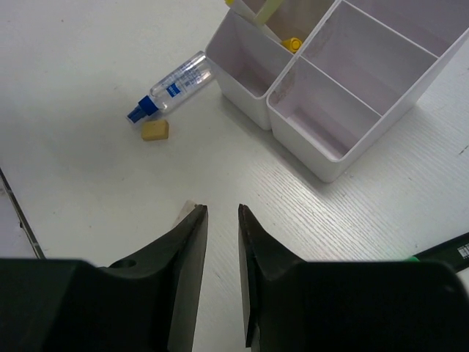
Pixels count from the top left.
Right now, the tan eraser is 24.9 cm from the gripper tips.
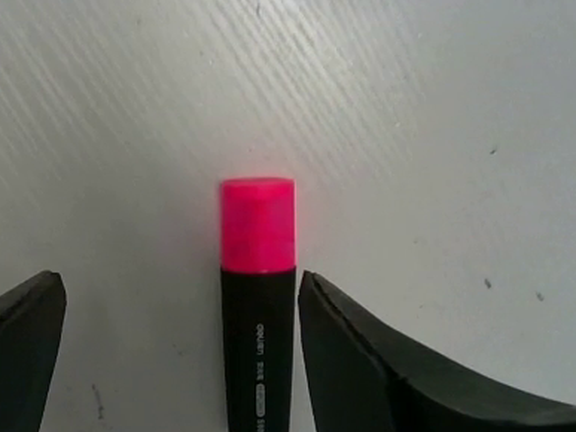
Right now, the pink highlighter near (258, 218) is 6.3 cm from the gripper tips.
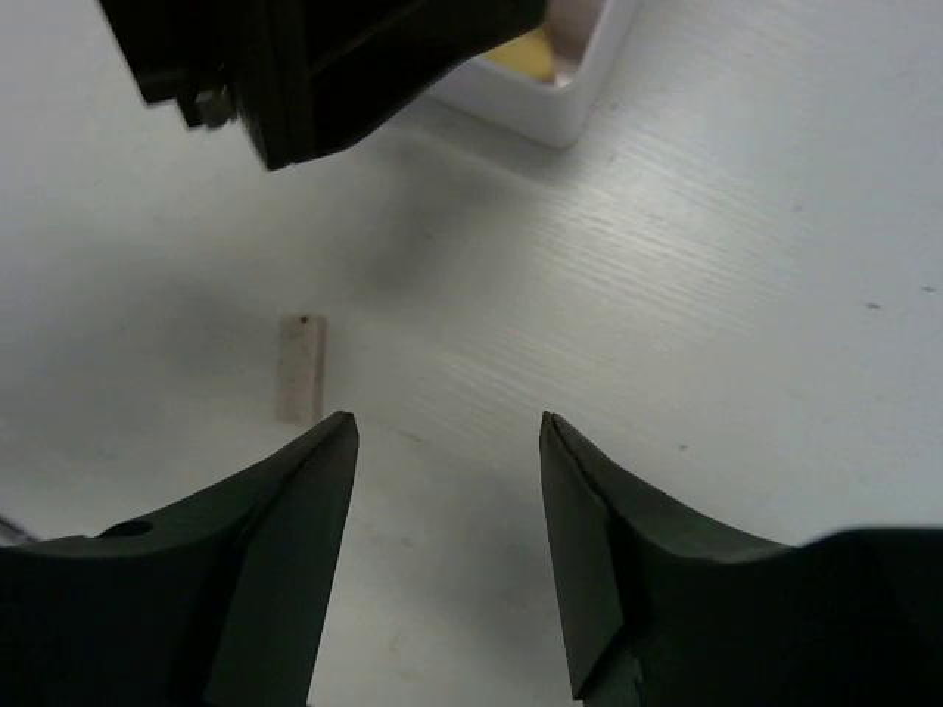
Right now, the white plastic organiser tray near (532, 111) is 13.8 cm from the gripper tips.
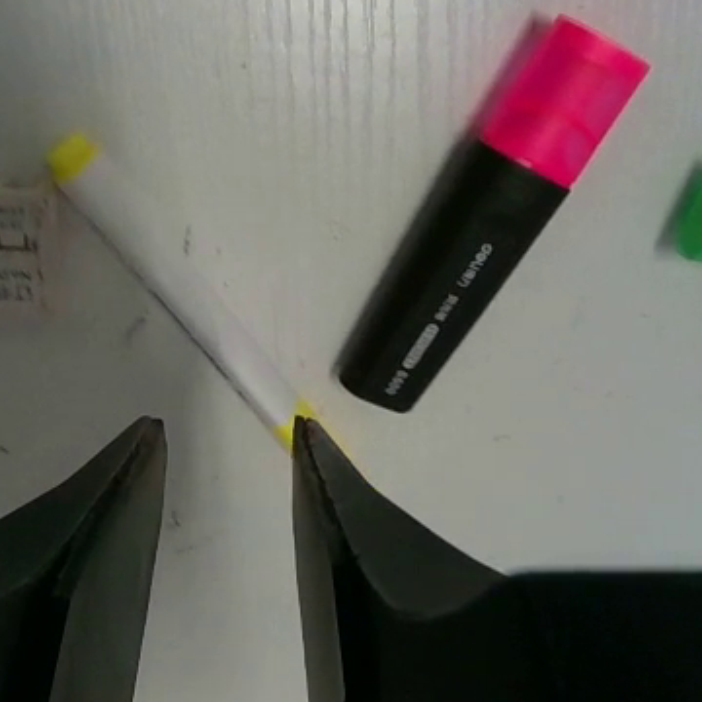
Right now, the pink highlighter is 9.1 cm from the gripper tips.
